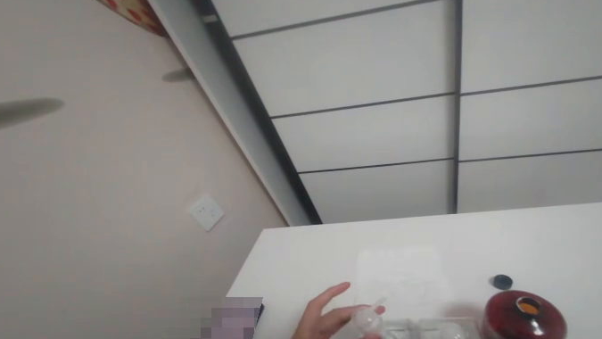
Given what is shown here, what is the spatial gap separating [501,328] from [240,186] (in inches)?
29.32

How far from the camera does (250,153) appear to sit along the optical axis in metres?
0.891

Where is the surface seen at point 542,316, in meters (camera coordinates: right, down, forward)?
(0.237, 0.194, 0.226)

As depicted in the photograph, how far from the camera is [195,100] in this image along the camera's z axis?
787mm

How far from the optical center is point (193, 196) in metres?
0.726

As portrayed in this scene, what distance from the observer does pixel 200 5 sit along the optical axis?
2.653ft

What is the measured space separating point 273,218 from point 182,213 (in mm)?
347

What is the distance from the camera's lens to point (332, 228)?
0.596 meters

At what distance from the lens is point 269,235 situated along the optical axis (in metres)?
0.648

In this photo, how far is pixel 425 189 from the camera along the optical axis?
0.857m

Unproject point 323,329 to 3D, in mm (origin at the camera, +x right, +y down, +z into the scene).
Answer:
(23, 217, 275)

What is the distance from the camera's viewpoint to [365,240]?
1.774 ft

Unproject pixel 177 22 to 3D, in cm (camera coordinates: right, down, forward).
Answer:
(-25.8, -42.3, 72.4)

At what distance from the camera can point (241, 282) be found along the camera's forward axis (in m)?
0.539
